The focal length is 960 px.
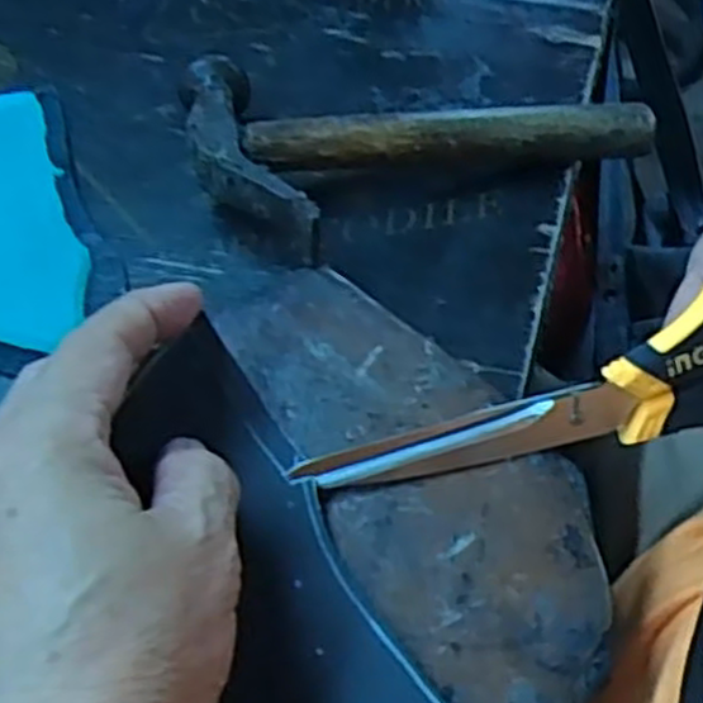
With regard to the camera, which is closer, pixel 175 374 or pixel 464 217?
pixel 175 374

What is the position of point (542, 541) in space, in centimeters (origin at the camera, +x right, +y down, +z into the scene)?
(5.5, 5.4, 26.8)

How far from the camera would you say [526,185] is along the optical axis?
1.263ft

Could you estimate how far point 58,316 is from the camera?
0.346 meters

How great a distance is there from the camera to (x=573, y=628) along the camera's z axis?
0.824 ft

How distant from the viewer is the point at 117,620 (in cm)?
19.5

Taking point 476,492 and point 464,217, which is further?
point 464,217

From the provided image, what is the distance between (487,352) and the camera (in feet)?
1.094

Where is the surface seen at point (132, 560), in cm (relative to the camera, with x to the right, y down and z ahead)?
(-4.4, 4.3, 20.4)

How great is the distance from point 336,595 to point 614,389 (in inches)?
3.99

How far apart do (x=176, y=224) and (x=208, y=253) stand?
0.78 inches

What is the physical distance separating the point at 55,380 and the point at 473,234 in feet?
0.609

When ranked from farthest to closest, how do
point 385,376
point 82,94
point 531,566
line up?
point 82,94 → point 385,376 → point 531,566

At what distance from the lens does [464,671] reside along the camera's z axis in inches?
9.72

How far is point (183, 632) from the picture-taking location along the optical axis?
203mm

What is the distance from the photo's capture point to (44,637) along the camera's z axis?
0.191m

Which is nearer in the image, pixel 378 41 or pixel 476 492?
pixel 476 492

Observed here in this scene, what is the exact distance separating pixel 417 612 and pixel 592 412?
8.0cm

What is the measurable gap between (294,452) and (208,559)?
0.230 feet

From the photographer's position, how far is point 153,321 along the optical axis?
10.57 inches

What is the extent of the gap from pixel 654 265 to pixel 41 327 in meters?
0.633

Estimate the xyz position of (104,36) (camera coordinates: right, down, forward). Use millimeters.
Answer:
(-112, -145, 456)

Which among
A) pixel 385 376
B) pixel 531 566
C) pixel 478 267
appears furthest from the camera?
pixel 478 267
